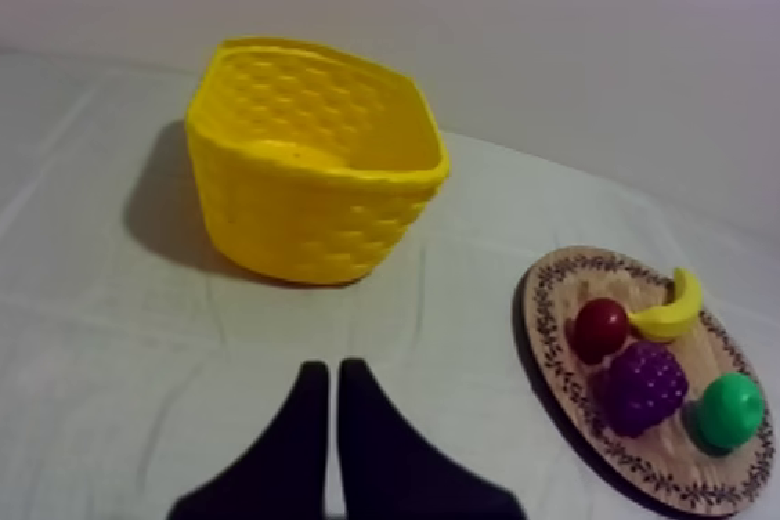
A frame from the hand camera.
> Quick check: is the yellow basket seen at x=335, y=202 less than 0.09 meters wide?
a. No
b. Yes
a
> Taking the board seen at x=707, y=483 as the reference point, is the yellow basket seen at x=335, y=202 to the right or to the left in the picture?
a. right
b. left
b
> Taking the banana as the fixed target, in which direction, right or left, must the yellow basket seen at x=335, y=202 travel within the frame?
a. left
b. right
b
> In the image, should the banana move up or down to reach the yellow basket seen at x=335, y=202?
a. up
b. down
a
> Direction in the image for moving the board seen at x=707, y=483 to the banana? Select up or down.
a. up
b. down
a
